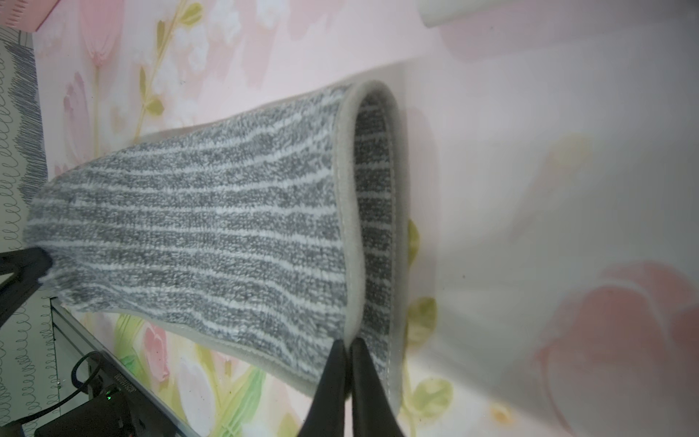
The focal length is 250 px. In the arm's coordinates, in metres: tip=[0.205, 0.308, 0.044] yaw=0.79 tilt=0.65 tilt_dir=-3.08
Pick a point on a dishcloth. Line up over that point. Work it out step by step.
Dishcloth: pixel (231, 231)
Going straight down, the gripper lands at: (347, 354)
Gap right in the image ≈ -0.078 m
Gap up in the image ≈ 0.040 m
Image right, in the arm's axes = (cos(yaw), sin(yaw)) = (cos(0.79), sin(0.79)) = (0.704, 0.710)
Image up, in the arm's axes = (-sin(yaw), cos(yaw)) = (-0.710, 0.704)
Move = gap right × image right + gap up × image up = -0.078 × (0.704, 0.710) + 0.040 × (-0.710, 0.704) = (-0.083, -0.027) m
New position = tip + move = (0.205, 0.308) + (-0.083, -0.027) = (0.122, 0.281) m
Distance to move = √((-0.083)² + (-0.027)²) = 0.087 m
Lined up before the move (within 0.02 m)? 0.087 ≥ 0.02, so no
